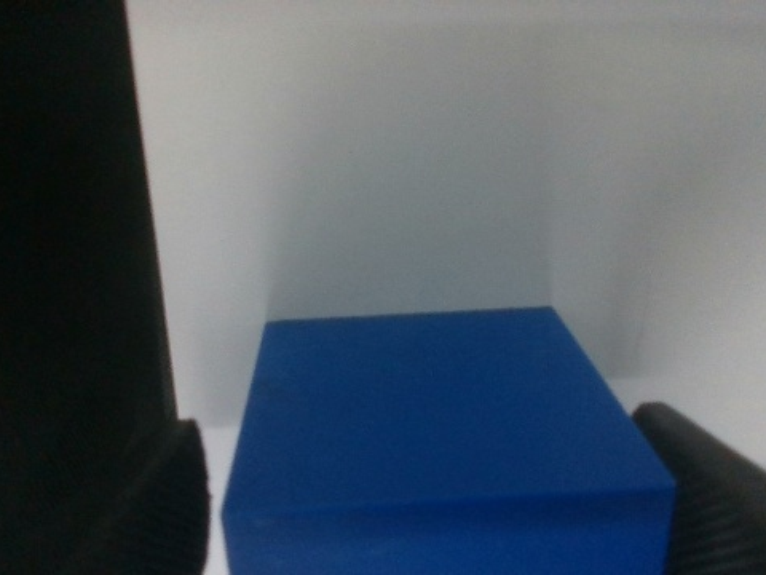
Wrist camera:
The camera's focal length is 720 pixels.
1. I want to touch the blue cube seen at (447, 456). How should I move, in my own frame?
Right 0.3 centimetres, up 1.6 centimetres, back 1.8 centimetres.
